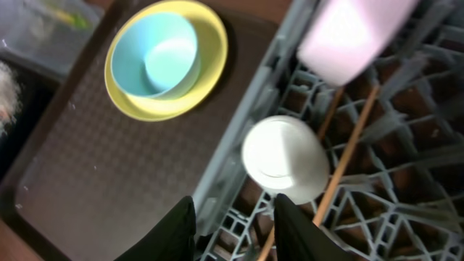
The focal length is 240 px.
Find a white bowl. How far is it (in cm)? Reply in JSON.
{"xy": [286, 162], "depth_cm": 17.0}
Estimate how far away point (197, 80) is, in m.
0.323
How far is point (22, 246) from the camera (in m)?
0.315
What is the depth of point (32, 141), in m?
0.356
